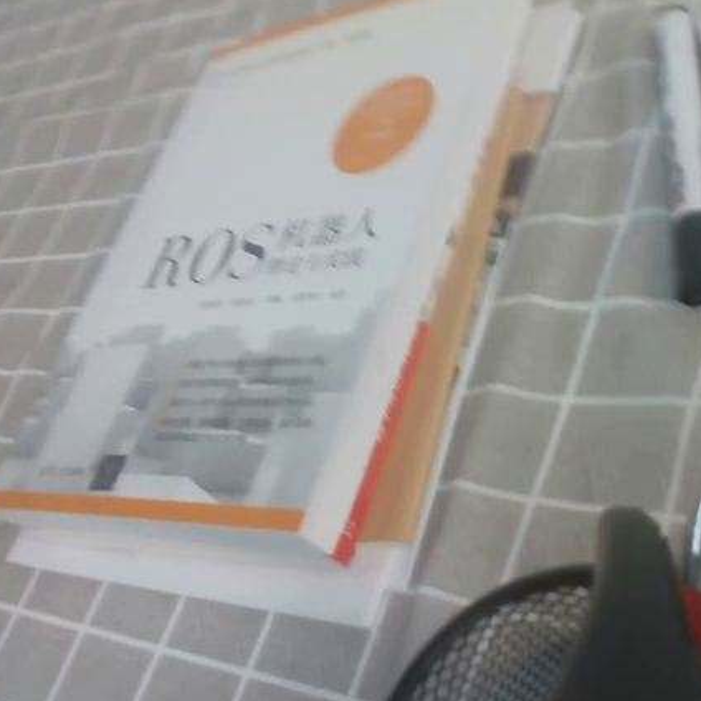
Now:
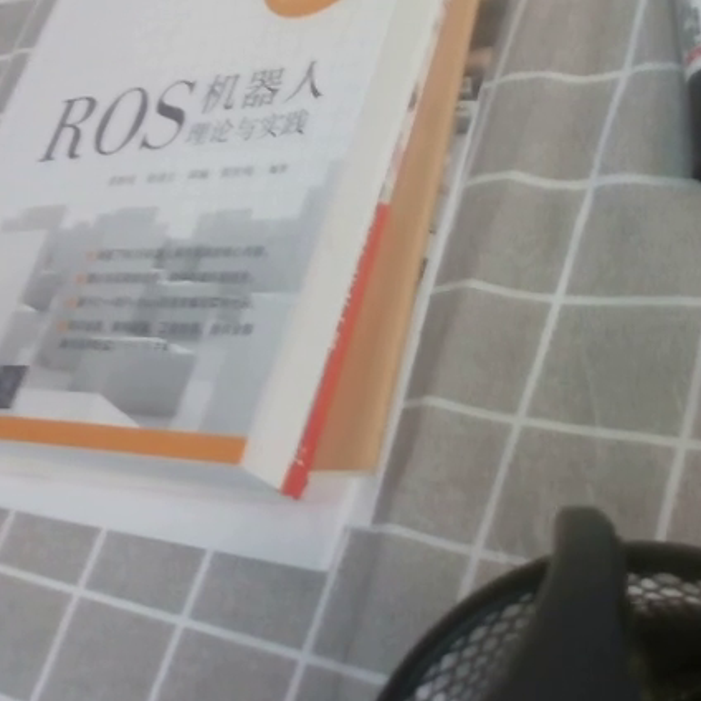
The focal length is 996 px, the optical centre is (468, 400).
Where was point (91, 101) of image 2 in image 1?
[187, 239]
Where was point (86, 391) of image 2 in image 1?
[176, 474]
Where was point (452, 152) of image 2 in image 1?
[482, 280]
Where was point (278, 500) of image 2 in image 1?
[330, 567]
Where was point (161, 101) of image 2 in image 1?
[245, 240]
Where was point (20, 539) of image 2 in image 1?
[111, 606]
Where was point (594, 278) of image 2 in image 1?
[596, 382]
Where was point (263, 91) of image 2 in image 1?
[327, 232]
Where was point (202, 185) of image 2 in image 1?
[276, 307]
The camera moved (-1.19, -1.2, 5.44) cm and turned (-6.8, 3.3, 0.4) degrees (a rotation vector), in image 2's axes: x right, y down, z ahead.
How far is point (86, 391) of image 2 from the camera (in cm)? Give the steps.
In image 1: (176, 474)
Lens distortion: small
Without the rotation = (176, 474) rotated by (6.8, -3.3, -0.4) degrees = (113, 358)
Disparity in y = 358 − 391 = -33 px
Pixels from centre = 358 − 400 = -42 px
Depth = (focal length × move down − pixels from centre × move ahead) / disparity = (996 × (-1.2) − (-42) × 5.44) / (-33) = (-1195.2 − (-228.48)) / (-33) = -966.72 / (-33) = 29.3 cm
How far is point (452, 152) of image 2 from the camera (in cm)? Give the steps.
In image 1: (482, 280)
Lens distortion: small
Without the rotation = (482, 280) rotated by (6.8, -3.3, -0.4) degrees = (423, 158)
Disparity in x = 423 − 452 = -29 px
Pixels from centre = 423 − 468 = -45 px
Depth = (focal length × move right − pixels from centre × move ahead) / disparity = (996 × (-1.19) − (-45) × 5.44) / (-29) = (-1185.24 − (-244.8)) / (-29) = -940.44 / (-29) = 32.4 cm
